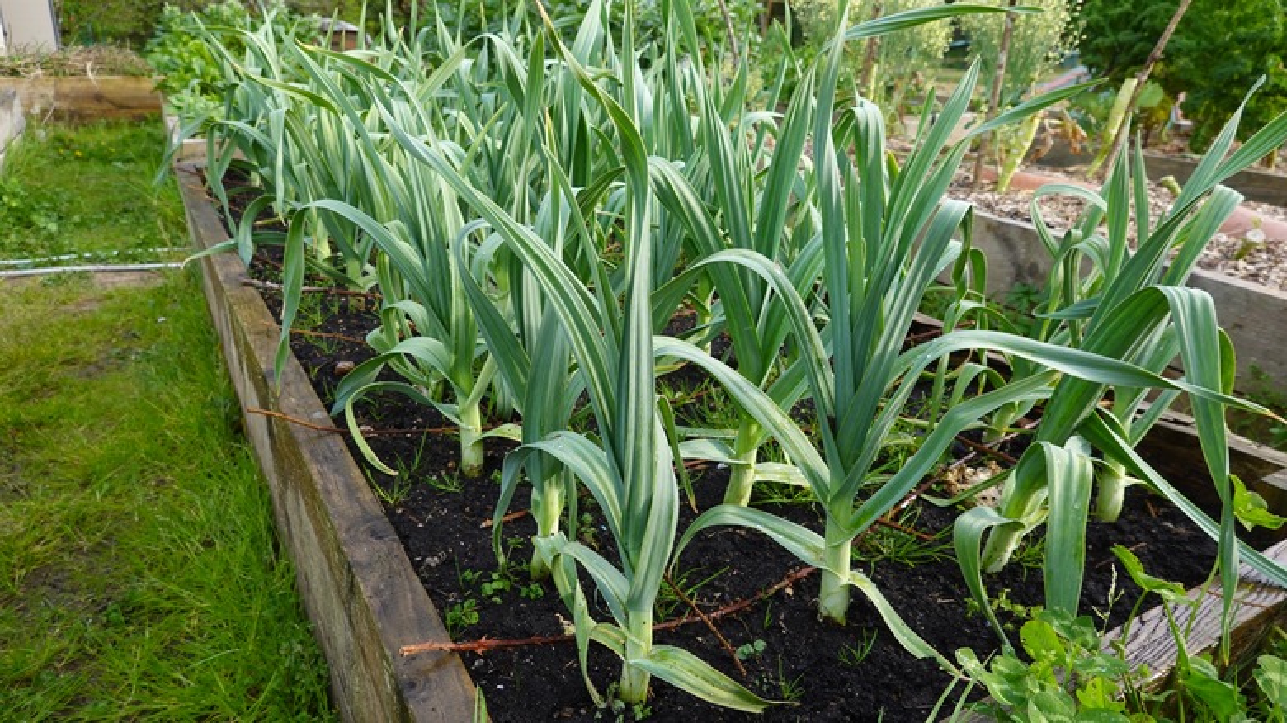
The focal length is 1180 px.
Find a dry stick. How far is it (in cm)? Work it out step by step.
Position in the image: (659, 626)
Edges: (398, 652), (814, 570)
Apparent span = sqrt((814 - 398)**2 + (652 - 570)**2) = 424 px
Physical span ~ 47.0 cm
Distance from the camera = focal length * physical span / apparent span = 1180 * 47.0 / 424 = 130.8 cm
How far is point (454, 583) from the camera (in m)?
1.296
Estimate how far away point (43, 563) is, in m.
1.797
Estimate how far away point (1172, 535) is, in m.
1.422
